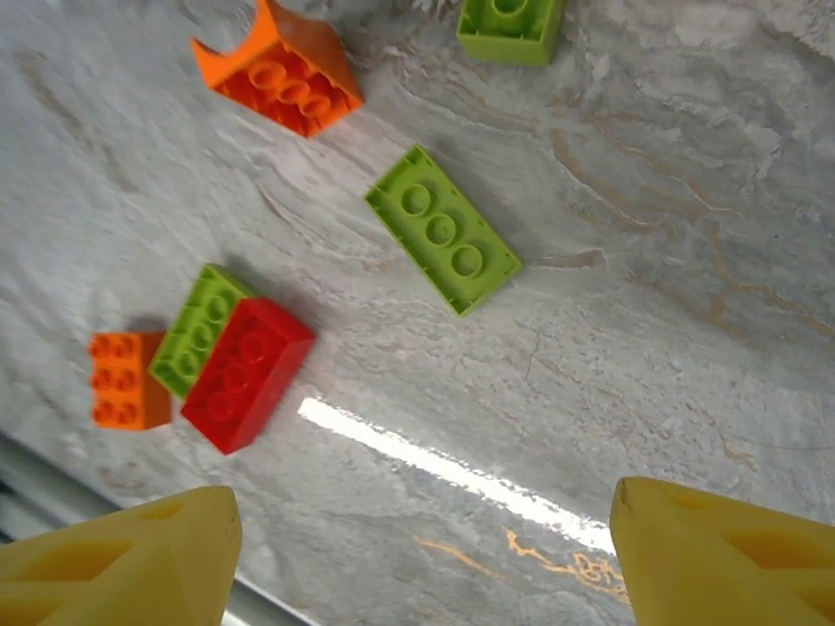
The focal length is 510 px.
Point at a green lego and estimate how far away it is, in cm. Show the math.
Pixel: (440, 249)
Edge pixels: (388, 170), (493, 292)
Span in pixels = √((493 - 388)² + (292 - 170)²) = 161 px
Physical span ≈ 6.5 cm
Distance from the camera = focal length · physical span / span in pixels = 510 · 6.5 / 161 = 20.6 cm
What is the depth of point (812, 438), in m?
0.169
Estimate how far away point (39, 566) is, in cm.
6.6
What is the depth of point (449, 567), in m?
0.215
